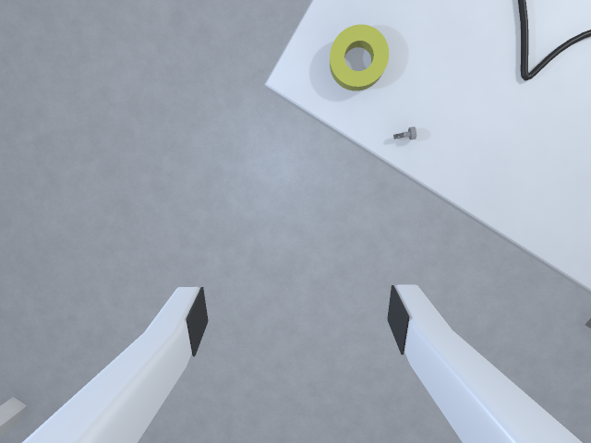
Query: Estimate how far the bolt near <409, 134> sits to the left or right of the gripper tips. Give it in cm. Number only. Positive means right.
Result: 13.1
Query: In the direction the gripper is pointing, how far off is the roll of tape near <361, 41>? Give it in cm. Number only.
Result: 30.9
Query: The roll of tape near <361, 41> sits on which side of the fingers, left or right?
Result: right
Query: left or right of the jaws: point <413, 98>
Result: right
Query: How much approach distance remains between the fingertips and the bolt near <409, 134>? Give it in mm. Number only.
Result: 286
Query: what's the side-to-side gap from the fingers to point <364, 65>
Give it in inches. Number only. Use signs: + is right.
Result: 3.1
